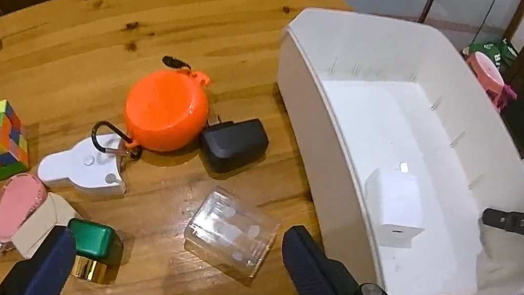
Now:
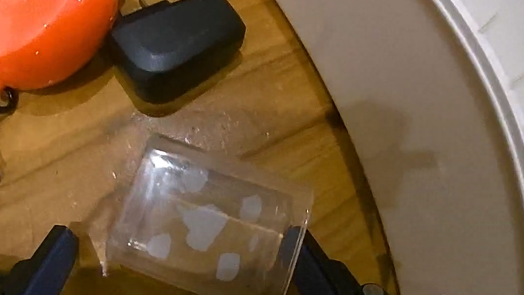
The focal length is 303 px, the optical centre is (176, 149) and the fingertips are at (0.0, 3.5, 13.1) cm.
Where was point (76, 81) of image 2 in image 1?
[177, 152]
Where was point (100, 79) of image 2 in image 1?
[190, 154]
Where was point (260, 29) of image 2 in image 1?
[279, 142]
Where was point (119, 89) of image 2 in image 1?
[200, 162]
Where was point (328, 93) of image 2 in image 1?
[308, 182]
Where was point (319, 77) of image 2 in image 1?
[305, 173]
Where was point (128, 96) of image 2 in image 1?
[204, 166]
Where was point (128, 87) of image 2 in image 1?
[205, 162]
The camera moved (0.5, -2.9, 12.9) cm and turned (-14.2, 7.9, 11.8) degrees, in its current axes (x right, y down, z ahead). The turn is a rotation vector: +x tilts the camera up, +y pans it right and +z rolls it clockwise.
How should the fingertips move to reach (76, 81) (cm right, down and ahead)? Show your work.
Same point in image 1: (177, 152)
Lens distortion: too large to triangulate
Depth by eye ~ 13.9 cm
Right of the camera ~ -4.8 cm
Down from the camera ~ -3.3 cm
From the fingertips = (right, down, depth) - fingertips = (-4.8, -3.3, 13.9) - (0.0, 3.5, 13.1) = (-4.8, -6.8, 0.8) cm
Between the fingers? no
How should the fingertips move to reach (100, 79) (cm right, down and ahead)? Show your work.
Same point in image 1: (190, 154)
Lens distortion: small
Corrected for the turn = (190, 154) rotated by (14.2, -7.9, -11.8) degrees = (141, 79)
Disparity in x = 141 - 100 = 41 px
Pixels from centre = 141 - 176 = -35 px
Depth = (focal length * move right - pixels from centre * move ahead) / disparity = (303 * 0.5 - (-35) * 12.9) / 41 = (151.5 - (-451.5)) / 41 = 603 / 41 = 14.7 cm
Right of the camera ~ -3.8 cm
Down from the camera ~ -3.5 cm
From the fingertips = (right, down, depth) - fingertips = (-3.8, -3.5, 14.7) - (0.0, 3.5, 13.1) = (-3.8, -7.0, 1.6) cm
Between the fingers? no
